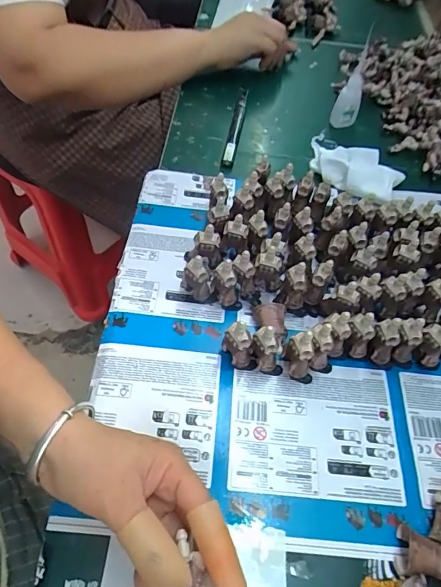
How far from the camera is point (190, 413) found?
33.3 cm

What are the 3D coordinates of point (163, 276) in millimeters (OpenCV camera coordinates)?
(-56, -17, 405)

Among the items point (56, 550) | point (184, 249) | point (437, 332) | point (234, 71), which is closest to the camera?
point (56, 550)

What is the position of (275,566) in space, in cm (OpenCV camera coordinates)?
(3.8, 18.8, 28.1)

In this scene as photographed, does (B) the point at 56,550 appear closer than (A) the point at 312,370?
Yes

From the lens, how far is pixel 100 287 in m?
1.11

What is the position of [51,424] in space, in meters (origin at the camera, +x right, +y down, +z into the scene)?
(-0.108, 0.084, 0.261)

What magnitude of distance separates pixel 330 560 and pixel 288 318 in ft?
0.64

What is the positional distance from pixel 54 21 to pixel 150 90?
13.9cm

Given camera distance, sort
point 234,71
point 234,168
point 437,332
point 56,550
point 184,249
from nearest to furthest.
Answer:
1. point 56,550
2. point 437,332
3. point 184,249
4. point 234,168
5. point 234,71

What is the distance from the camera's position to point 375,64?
581 millimetres

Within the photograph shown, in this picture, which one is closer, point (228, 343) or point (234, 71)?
point (228, 343)

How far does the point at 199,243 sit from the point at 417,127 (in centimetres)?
37.0

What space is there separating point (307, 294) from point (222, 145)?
24.9cm

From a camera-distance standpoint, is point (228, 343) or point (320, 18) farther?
point (320, 18)

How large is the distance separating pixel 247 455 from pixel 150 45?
1.668 ft

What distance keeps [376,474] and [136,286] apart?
0.26 metres

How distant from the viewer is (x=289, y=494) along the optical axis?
0.31 m

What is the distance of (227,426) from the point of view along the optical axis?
333 millimetres

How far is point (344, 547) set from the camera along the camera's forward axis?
0.29 meters

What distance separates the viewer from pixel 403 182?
0.48m

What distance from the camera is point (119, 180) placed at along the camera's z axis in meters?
0.77

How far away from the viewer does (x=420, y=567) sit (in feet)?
0.89
